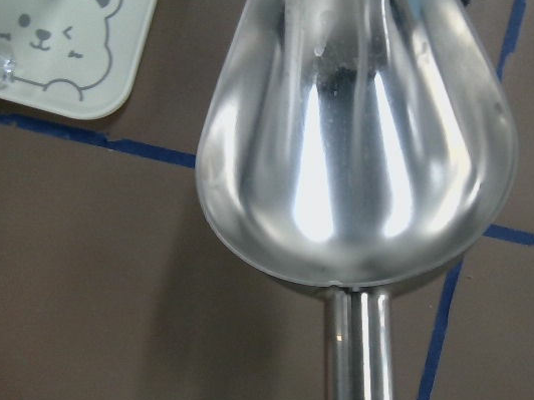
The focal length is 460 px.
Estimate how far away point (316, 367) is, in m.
0.339
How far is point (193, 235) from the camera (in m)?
0.334
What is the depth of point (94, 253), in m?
0.331
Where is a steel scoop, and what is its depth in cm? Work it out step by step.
Position in the image: (348, 125)
Edges: (196, 161), (461, 253)
Size in pixels = √((461 − 196)² + (253 − 161)²) = 281 px
Actual size ≈ 8.9 cm
Depth = focal length × actual size / size in pixels = 460 × 8.9 / 281 = 14.6 cm
